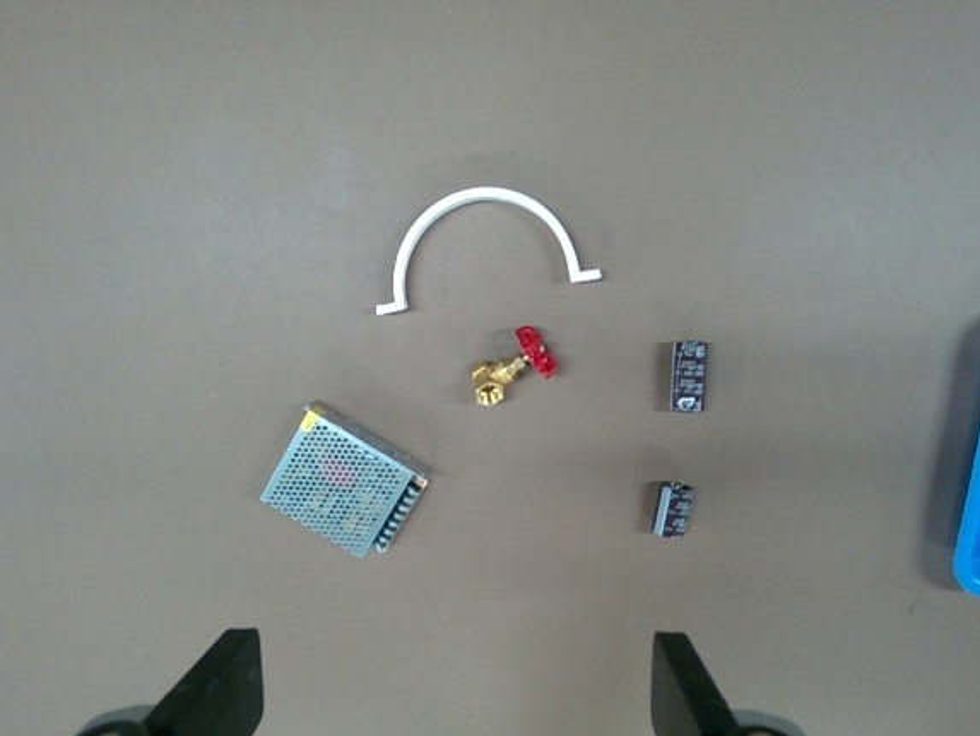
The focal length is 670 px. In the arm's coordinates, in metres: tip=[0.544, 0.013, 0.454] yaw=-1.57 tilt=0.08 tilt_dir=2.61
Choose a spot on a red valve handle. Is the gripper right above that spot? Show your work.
Red valve handle: at (532, 343)
Spot straight below the gripper: (508, 406)
Offset right in the image ≈ 0.024 m
Offset up in the image ≈ 0.060 m
Image right, in the arm's axes = (cos(yaw), sin(yaw)) = (cos(-1.57), sin(-1.57)) = (0.001, -1.000)
Image up, in the arm's axes = (-sin(yaw), cos(yaw)) = (1.000, 0.001)
Move = offset right * image right + offset up * image up = 0.024 * (0.001, -1.000) + 0.060 * (1.000, 0.001) = (0.060, -0.024) m
New position = tip + move = (0.544, 0.013) + (0.060, -0.024) = (0.604, -0.011) m
Distance to move = sqrt(0.060^2 + (-0.024)^2) = 0.065 m
Lined up (within 0.02 m)? 0.065 >= 0.02, so no
